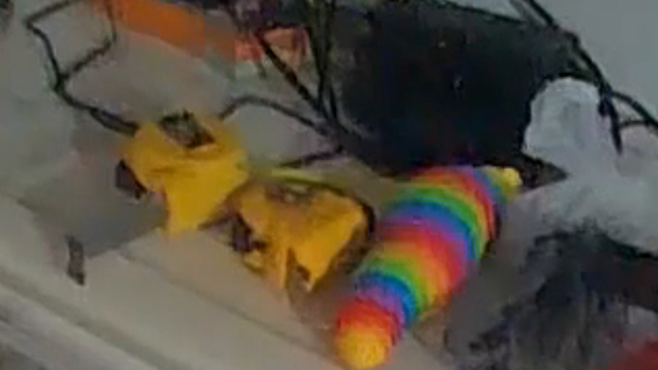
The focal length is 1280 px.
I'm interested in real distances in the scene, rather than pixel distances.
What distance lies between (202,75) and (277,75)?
0.175ft

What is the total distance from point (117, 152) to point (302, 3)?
224mm

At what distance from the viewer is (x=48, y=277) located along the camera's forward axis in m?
0.586

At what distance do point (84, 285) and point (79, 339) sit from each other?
0.083 ft

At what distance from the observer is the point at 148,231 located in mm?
598

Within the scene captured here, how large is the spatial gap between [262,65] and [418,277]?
0.227 metres

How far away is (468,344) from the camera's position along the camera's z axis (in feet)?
1.843

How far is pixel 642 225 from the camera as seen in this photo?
0.601 meters

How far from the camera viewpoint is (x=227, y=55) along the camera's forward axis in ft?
2.558

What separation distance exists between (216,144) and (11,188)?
4.42 inches

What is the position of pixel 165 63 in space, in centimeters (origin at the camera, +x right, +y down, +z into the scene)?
(-10.4, -7.7, 80.7)

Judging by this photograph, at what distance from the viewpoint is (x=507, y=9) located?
77.6cm

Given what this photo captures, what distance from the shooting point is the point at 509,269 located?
590mm

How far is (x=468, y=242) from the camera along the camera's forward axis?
0.595 m

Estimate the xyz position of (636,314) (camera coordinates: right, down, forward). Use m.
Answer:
(0.130, 0.056, 0.567)

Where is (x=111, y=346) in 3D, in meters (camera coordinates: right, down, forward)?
(-0.098, 0.073, 0.571)

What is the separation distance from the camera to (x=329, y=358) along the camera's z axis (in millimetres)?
559
